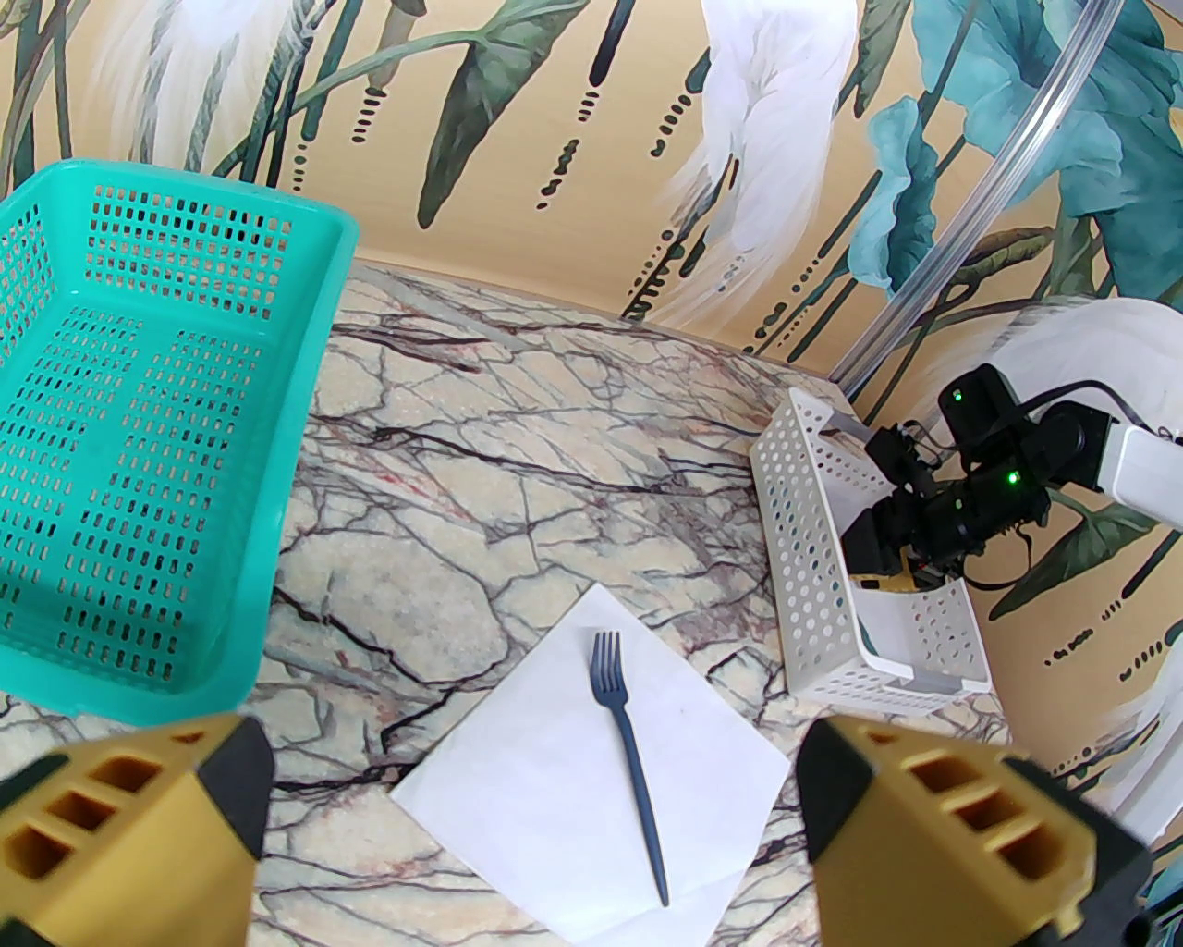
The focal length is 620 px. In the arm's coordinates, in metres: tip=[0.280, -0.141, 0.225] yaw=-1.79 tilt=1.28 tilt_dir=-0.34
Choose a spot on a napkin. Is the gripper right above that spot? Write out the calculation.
Napkin: pixel (528, 791)
Spot straight below the gripper: (338, 855)
Gap right in the image ≈ 0.096 m
Gap up in the image ≈ 0.048 m
Image right, in the arm's axes = (cos(yaw), sin(yaw)) = (cos(-1.79), sin(-1.79)) = (-0.217, -0.976)
Image up, in the arm's axes = (-sin(yaw), cos(yaw)) = (0.976, -0.217)
Move = gap right × image right + gap up × image up = 0.096 × (-0.217, -0.976) + 0.048 × (0.976, -0.217) = (0.026, -0.104) m
Goal = tip + move = (0.280, -0.141) + (0.026, -0.104) = (0.306, -0.245) m
Length of the move = √(0.026² + (-0.104)²) = 0.107 m
Lined up (within 0.02 m)? 0.107 ≥ 0.02, so no
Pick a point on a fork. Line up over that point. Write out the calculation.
Fork: pixel (610, 688)
Spot straight below the gripper: (338, 855)
Gap right in the image ≈ 0.149 m
Gap up in the image ≈ 0.116 m
Image right, in the arm's axes = (cos(yaw), sin(yaw)) = (cos(-1.79), sin(-1.79)) = (-0.217, -0.976)
Image up, in the arm's axes = (-sin(yaw), cos(yaw)) = (0.976, -0.217)
Move = gap right × image right + gap up × image up = 0.149 × (-0.217, -0.976) + 0.116 × (0.976, -0.217) = (0.081, -0.171) m
Goal = tip + move = (0.280, -0.141) + (0.081, -0.171) = (0.361, -0.312) m
Length of the move = √(0.081² + (-0.171)²) = 0.189 m
Lined up before moving (within 0.02 m)? 0.189 ≥ 0.02, so no
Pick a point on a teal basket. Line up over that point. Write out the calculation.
Teal basket: pixel (170, 303)
Spot straight below the gripper: (338, 855)
Gap right in the image ≈ -0.194 m
Gap up in the image ≈ 0.324 m
Image right, in the arm's axes = (cos(yaw), sin(yaw)) = (cos(-1.79), sin(-1.79)) = (-0.217, -0.976)
Image up, in the arm's axes = (-sin(yaw), cos(yaw)) = (0.976, -0.217)
Move = gap right × image right + gap up × image up = -0.194 × (-0.217, -0.976) + 0.324 × (0.976, -0.217) = (0.358, 0.119) m
Goal = tip + move = (0.280, -0.141) + (0.358, 0.119) = (0.638, -0.022) m
Length of the move = √(0.358² + 0.119²) = 0.377 m
Lined up before moving (within 0.02 m)? 0.377 ≥ 0.02, so no
